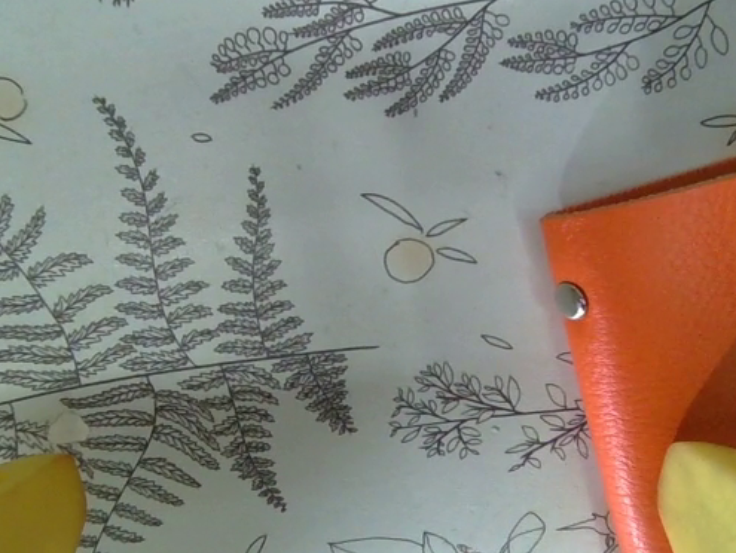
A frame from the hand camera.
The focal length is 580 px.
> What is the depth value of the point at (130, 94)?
Roughly 9.5 cm.
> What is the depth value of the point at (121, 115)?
Roughly 9.6 cm.
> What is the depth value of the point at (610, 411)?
Roughly 9.6 cm.
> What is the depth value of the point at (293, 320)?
Roughly 10.2 cm.
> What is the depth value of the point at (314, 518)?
Roughly 10.7 cm.
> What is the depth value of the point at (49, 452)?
Roughly 10.3 cm.
